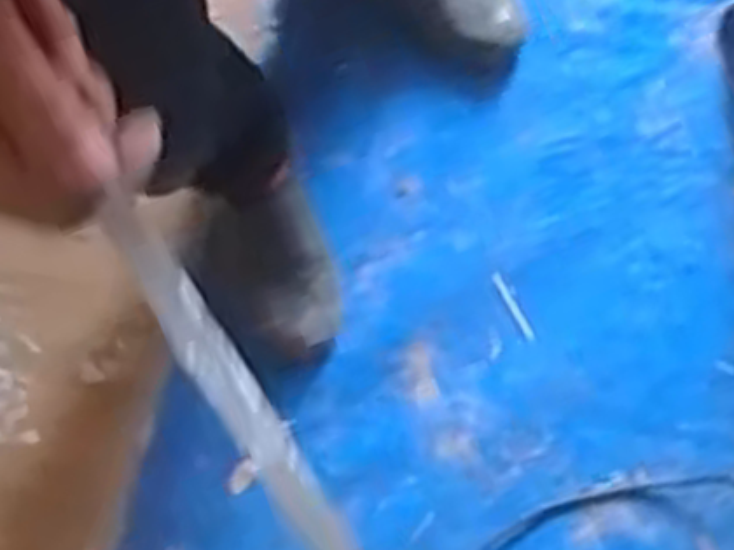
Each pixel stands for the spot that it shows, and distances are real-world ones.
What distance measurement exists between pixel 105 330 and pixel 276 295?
17.7cm

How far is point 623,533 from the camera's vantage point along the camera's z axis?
4.240ft

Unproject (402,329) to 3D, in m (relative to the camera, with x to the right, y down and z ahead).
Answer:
(0.035, 0.053, 1.353)

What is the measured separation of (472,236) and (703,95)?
269 mm

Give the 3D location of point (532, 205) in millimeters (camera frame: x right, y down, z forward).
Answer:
(163, -69, 1359)

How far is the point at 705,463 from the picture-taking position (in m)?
1.29

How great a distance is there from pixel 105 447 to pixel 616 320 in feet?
1.69

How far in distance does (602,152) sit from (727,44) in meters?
0.17

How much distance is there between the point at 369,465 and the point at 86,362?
0.986ft

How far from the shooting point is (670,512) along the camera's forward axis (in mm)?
1287

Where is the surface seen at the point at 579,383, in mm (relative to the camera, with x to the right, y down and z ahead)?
(204, 104, 1326)

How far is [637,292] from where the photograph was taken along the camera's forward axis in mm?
1344

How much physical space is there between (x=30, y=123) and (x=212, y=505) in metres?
0.96

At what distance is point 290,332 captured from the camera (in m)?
1.35

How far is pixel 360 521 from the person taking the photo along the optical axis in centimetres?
131.7

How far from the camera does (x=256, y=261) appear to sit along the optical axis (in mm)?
1364

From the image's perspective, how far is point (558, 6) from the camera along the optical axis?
4.521 ft

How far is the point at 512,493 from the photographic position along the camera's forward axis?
1.31m
